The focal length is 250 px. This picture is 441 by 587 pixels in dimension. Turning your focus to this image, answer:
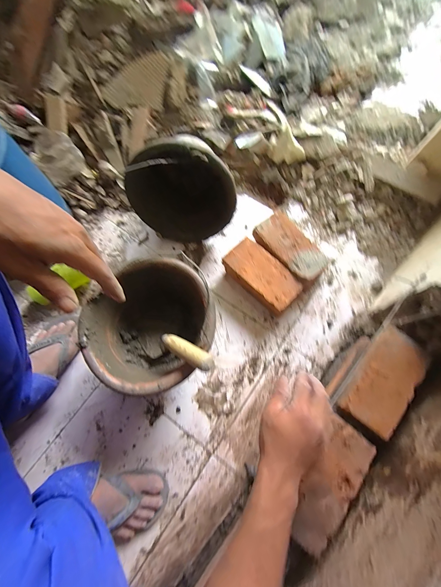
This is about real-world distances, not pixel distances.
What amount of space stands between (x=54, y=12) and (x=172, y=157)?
60.0cm

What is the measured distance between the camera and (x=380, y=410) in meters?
0.447

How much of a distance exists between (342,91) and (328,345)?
907 millimetres

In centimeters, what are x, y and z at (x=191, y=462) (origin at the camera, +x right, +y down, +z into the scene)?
(-6.3, 36.9, 54.2)

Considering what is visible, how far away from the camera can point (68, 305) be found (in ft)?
0.810

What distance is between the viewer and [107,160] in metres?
0.715

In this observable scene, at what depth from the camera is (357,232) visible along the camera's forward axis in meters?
0.696

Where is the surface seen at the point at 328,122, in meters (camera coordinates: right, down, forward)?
(0.359, -0.567, 0.823)

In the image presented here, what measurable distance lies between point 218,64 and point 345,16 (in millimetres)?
723

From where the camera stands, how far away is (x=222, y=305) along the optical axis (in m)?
0.638

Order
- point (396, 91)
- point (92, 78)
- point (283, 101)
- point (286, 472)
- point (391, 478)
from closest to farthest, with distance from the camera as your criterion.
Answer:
point (286, 472), point (391, 478), point (92, 78), point (283, 101), point (396, 91)

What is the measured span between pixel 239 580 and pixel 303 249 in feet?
1.845

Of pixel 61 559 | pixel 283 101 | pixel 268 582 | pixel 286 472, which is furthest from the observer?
pixel 283 101

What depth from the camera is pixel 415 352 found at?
18.09 inches

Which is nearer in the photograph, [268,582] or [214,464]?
[268,582]

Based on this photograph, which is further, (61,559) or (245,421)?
(245,421)

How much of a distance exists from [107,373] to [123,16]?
882 millimetres

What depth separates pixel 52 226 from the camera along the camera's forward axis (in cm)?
22.2

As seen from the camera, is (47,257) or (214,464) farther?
(214,464)

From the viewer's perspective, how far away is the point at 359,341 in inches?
22.97

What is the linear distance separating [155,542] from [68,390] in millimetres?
364

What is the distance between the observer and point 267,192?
737 millimetres

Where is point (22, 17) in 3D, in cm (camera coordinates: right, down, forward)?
(-52.0, -72.5, 65.3)
